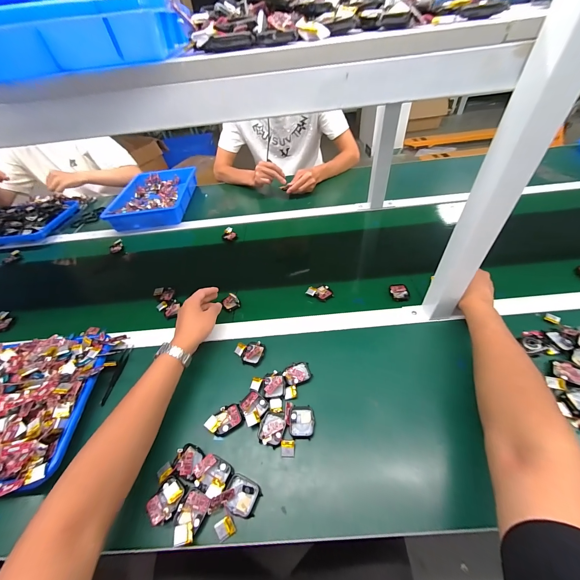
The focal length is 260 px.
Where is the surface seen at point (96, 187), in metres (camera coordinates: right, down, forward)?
(-0.795, -0.420, 1.060)

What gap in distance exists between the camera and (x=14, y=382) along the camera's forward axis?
42.0cm

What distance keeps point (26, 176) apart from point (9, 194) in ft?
0.370

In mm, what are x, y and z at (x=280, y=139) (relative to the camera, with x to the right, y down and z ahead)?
(-36, -584, 1001)

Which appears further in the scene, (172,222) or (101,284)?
(101,284)

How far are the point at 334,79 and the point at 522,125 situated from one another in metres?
0.206

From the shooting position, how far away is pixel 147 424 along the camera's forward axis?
0.361 m

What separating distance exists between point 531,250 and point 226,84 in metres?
1.393

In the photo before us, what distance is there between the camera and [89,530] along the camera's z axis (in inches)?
10.99

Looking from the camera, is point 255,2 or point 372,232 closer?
point 255,2

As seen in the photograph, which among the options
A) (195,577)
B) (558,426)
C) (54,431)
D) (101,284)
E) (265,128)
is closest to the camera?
(558,426)

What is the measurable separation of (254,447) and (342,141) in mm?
1040

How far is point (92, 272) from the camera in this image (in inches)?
47.34

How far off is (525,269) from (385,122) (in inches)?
19.16

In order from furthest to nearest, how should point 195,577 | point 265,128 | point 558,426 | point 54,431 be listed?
point 265,128 → point 195,577 → point 54,431 → point 558,426

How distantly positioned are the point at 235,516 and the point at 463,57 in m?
0.589

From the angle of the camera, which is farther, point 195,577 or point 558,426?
point 195,577

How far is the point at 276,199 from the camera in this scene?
35.71 inches

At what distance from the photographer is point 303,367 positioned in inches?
17.87

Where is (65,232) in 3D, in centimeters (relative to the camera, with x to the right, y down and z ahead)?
(-72.7, -18.6, 83.5)

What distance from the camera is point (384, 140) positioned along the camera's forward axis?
0.661m

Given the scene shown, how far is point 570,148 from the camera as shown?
2.833 feet

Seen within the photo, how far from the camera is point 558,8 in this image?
228 millimetres
